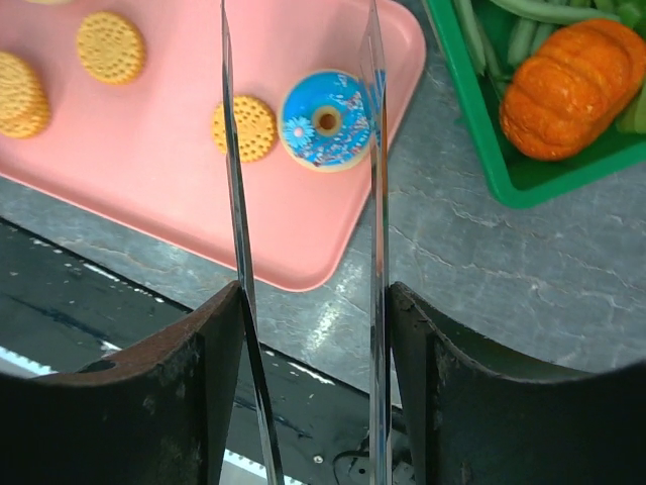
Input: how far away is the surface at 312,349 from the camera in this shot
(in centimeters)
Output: About 34.5cm.
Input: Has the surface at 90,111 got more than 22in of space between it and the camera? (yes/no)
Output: No
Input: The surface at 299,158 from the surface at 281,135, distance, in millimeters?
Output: It comes to 20mm.
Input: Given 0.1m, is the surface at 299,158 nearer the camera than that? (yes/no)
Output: No
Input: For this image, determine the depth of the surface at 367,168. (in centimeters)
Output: The depth is 29.7cm.
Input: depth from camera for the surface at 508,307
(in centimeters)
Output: Depth: 32.4cm.
